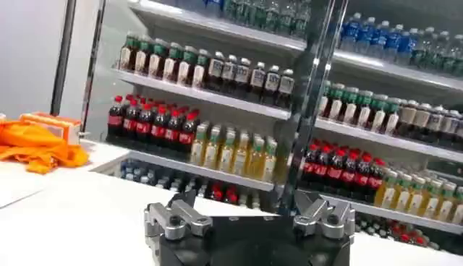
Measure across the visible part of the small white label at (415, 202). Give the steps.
True size ≈ 10.9 cm
Edge pixels: (411, 214), (418, 194)
Size in the image = √((418 − 411)² + (214 − 194)²) = 21 px
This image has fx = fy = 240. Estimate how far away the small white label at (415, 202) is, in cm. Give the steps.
Distance = focal length × true size ÷ size in the image = 240 × 10.9 ÷ 21 = 124.6 cm
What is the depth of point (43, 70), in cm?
170.8
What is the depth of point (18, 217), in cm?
39.7
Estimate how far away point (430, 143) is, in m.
1.211
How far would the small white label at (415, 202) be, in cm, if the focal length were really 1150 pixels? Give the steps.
Distance = focal length × true size ÷ size in the image = 1150 × 10.9 ÷ 21 = 596.9 cm
